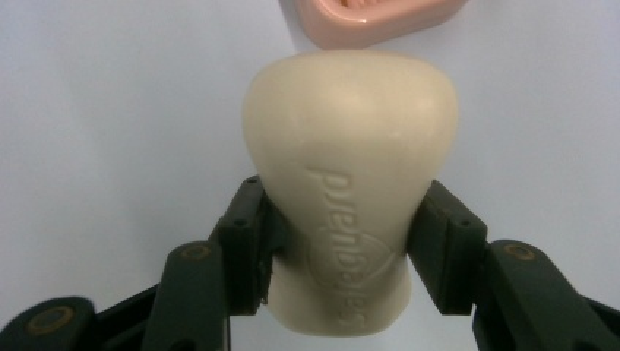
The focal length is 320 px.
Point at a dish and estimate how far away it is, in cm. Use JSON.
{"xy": [366, 22], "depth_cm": 12.9}
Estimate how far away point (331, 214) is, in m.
0.080
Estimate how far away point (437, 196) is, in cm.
8.7
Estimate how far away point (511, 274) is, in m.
0.062
